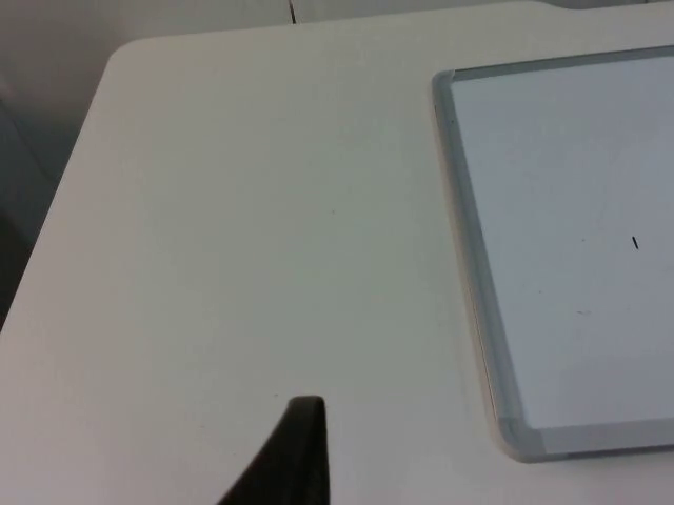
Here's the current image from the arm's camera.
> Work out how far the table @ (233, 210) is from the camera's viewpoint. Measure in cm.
55.3 centimeters.
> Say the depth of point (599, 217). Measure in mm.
499 millimeters.
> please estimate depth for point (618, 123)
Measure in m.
0.565 meters.
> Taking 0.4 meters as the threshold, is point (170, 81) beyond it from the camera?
Yes.
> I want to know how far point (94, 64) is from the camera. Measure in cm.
79.1 centimeters.
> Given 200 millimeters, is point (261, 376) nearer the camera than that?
No.
